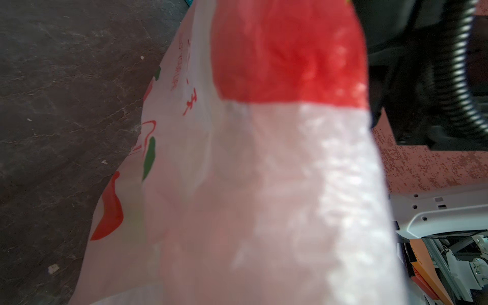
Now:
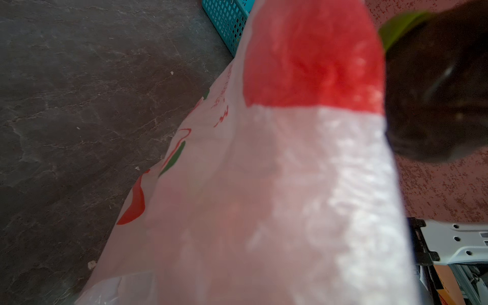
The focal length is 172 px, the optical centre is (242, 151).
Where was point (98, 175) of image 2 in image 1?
[57, 171]
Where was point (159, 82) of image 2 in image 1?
[127, 67]
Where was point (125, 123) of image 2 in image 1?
[88, 114]
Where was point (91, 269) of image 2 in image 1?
[52, 274]
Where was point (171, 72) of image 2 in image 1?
[142, 57]
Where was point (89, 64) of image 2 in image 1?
[40, 47]
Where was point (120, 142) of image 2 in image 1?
[82, 135]
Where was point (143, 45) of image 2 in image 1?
[107, 26]
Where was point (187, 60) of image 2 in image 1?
[159, 44]
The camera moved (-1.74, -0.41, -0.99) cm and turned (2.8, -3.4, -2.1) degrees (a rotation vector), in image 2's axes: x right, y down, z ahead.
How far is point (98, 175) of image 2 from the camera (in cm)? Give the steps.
Match in image 1: (57, 171)
Lens distortion: small
With the camera's turn undone = (57, 171) rotated by (-2.8, 3.4, 2.1) degrees = (76, 172)
Disparity in x = 76 - 98 = -22 px
Pixels from centre = 76 - 242 = -166 px
Depth = (focal length * move right - pixels from centre * move ahead) / disparity = (172 * (-1.74) - (-166) * (-0.99)) / (-22) = (-299.28 - 164.34) / (-22) = -463.62 / (-22) = 21.1 cm
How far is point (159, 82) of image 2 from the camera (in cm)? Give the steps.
Match in image 1: (127, 67)
Lens distortion: small, but non-square pixels can throw off triangulation
Depth: about 29.7 cm
